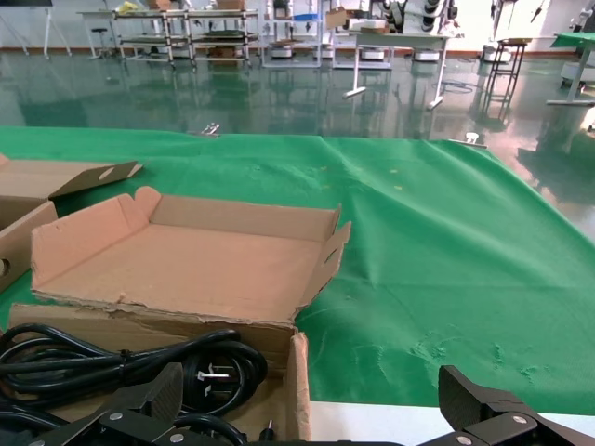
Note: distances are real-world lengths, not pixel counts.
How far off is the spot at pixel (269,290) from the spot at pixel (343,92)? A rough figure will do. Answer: Approximately 3.5 metres.
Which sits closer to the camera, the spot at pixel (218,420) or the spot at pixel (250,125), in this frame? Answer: The spot at pixel (218,420).
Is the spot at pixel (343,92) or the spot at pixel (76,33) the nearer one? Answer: The spot at pixel (343,92).
